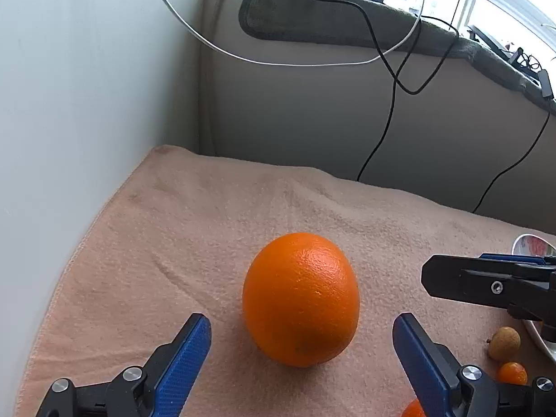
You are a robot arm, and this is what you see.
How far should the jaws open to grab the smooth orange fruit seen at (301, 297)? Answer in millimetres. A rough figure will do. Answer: 60 mm
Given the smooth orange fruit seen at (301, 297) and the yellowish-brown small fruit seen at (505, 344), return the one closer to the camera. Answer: the smooth orange fruit
